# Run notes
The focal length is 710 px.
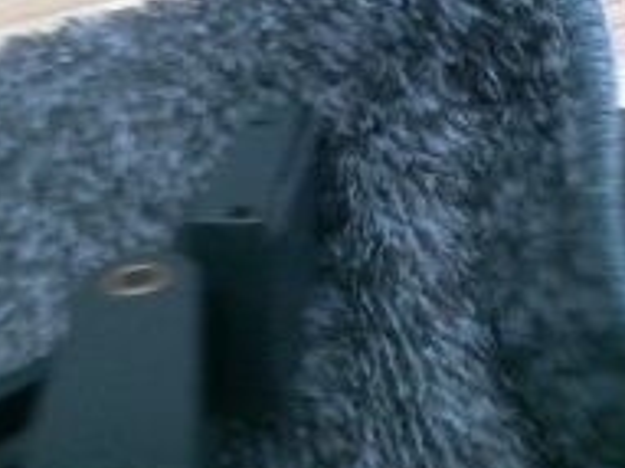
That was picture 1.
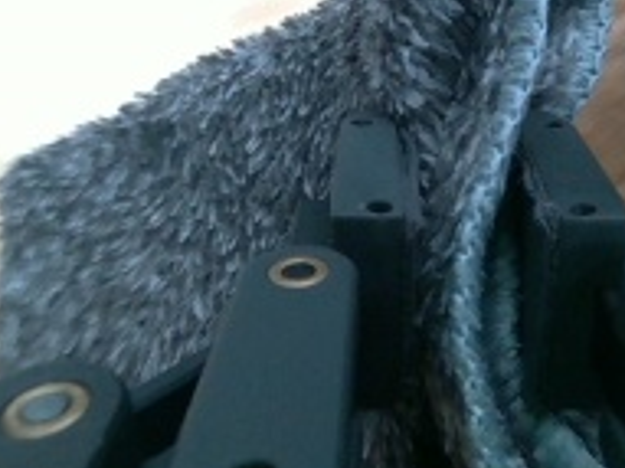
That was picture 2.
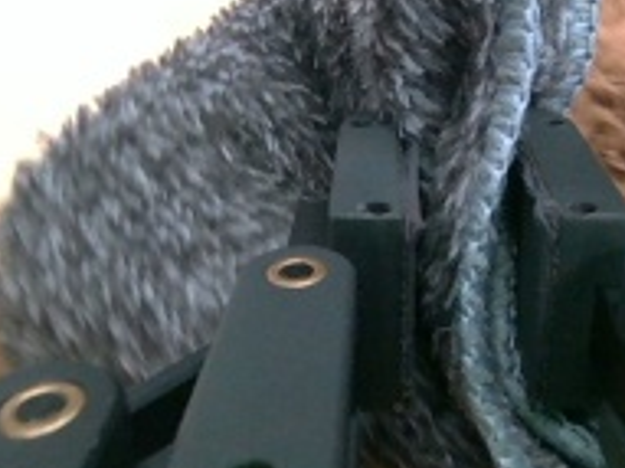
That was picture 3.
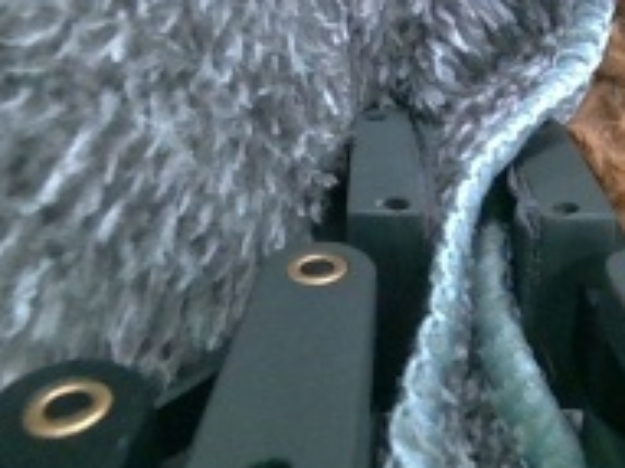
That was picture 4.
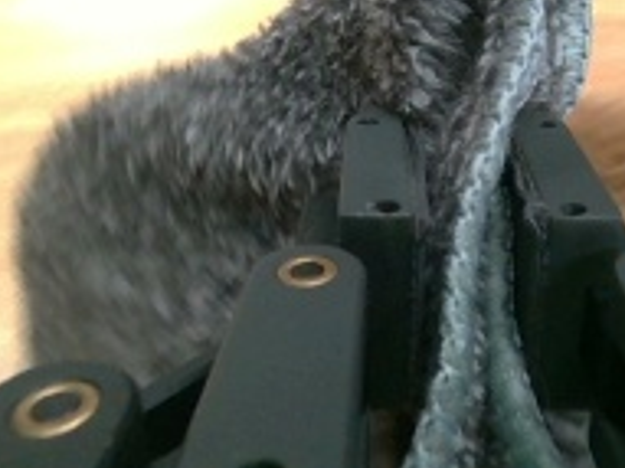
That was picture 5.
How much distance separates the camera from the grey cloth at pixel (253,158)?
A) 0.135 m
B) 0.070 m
A
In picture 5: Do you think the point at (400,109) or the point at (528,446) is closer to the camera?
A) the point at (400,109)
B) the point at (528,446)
B
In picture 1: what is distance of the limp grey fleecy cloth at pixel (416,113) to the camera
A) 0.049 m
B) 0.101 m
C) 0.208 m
B
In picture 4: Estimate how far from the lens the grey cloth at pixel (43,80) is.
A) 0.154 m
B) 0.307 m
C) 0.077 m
C
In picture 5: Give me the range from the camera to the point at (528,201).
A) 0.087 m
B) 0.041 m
A
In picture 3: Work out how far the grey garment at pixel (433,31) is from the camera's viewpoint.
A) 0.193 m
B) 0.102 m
B
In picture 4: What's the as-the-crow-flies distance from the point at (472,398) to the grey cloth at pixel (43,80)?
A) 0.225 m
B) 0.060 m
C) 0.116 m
B
